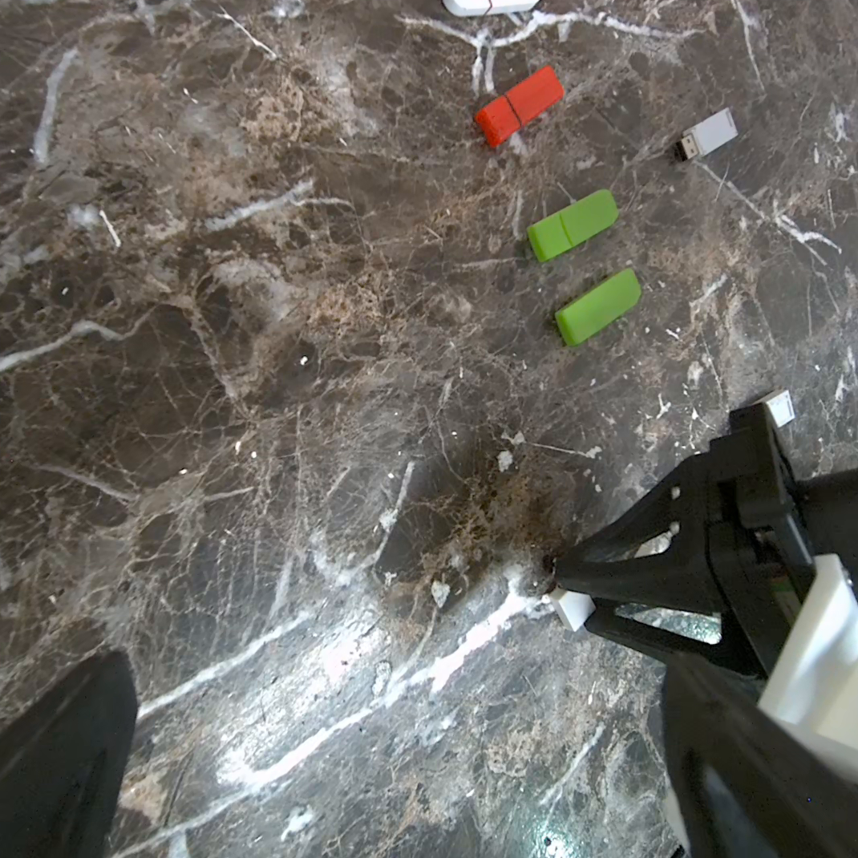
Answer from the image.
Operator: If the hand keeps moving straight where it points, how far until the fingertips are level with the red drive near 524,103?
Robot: 232 millimeters
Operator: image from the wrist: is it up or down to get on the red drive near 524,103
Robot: Up
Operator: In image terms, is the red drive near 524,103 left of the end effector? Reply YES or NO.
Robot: NO
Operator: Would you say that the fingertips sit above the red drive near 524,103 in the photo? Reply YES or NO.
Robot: NO
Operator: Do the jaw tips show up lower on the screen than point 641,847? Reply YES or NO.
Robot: NO
